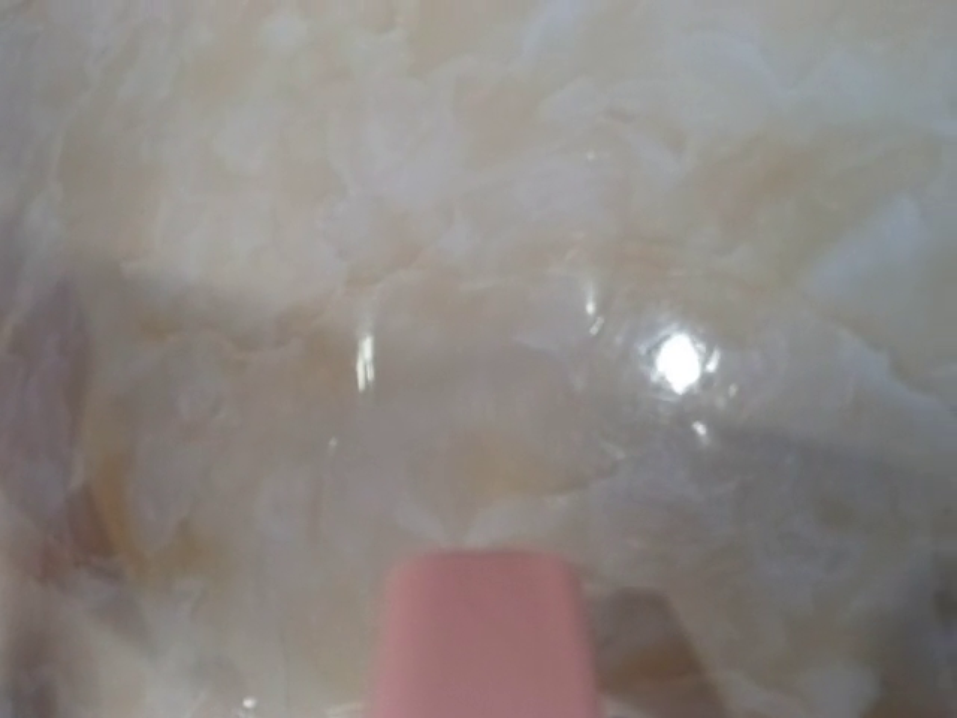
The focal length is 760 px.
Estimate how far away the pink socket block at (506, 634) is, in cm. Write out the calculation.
Physical size: about 2.4 cm
Edge pixels: (382, 634), (586, 634)
Apparent size = 586 - 382 = 204 px
Depth = focal length * physical size / apparent size = 760 * 2.4 / 204 = 8.9 cm
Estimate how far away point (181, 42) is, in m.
0.208
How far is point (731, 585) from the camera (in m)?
0.120
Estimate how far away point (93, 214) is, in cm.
21.0
